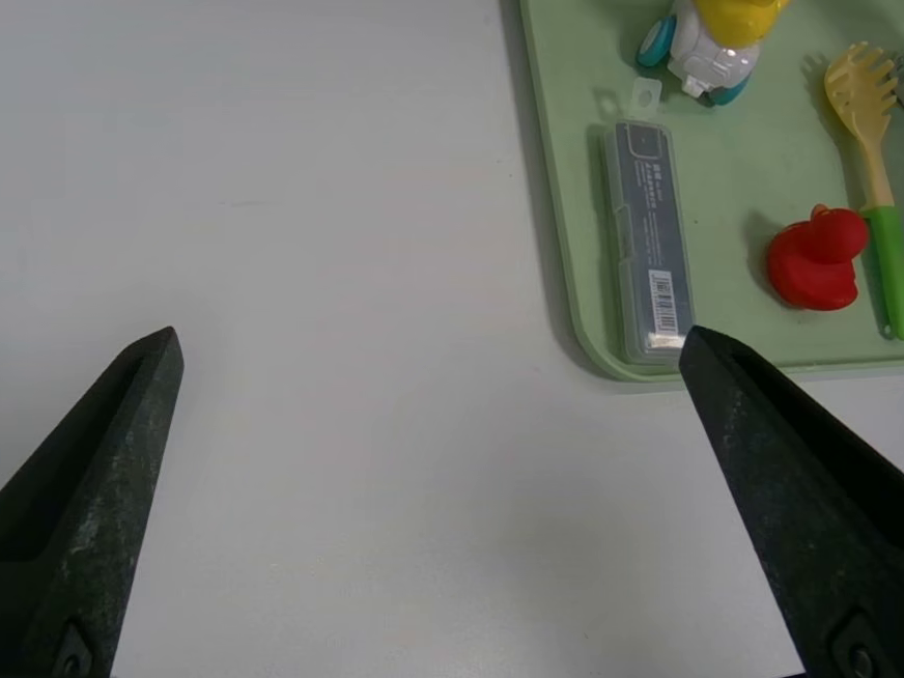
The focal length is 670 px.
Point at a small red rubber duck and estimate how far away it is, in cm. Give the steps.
Pixel: (818, 245)
Edges: (806, 308), (826, 207)
Size in the image = √((826 - 806)² + (308 - 207)²) = 103 px
True size ≈ 5.1 cm
Distance = focal length × true size / size in the image = 670 × 5.1 / 103 = 33.2 cm
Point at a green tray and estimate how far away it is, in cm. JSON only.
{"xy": [767, 157], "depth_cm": 37.6}
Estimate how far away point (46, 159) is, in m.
0.280
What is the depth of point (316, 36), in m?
0.323
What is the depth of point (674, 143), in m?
0.362
